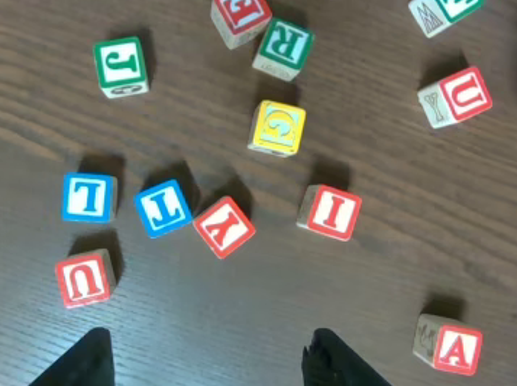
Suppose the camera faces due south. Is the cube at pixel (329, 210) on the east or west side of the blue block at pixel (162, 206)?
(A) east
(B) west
B
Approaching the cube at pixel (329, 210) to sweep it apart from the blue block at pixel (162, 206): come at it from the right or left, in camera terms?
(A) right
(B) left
B
